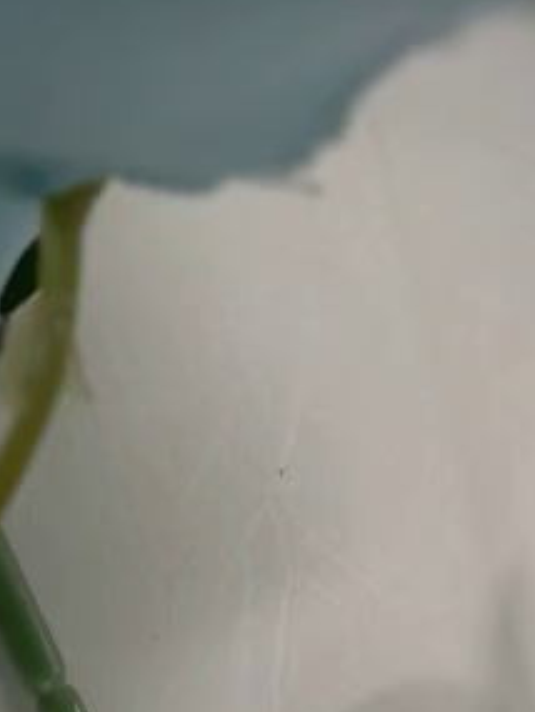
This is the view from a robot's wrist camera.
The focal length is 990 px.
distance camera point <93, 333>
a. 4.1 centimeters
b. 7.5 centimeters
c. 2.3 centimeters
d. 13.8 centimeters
d
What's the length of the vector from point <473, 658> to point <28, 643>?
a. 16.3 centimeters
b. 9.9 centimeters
b
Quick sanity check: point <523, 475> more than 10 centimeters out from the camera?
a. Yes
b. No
a
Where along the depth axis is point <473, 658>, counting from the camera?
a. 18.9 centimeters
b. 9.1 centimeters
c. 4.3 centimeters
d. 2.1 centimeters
a
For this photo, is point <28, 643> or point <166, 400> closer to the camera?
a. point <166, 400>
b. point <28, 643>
b
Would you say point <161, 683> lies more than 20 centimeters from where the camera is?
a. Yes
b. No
b
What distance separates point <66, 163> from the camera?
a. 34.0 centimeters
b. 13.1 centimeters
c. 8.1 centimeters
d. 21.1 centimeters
b
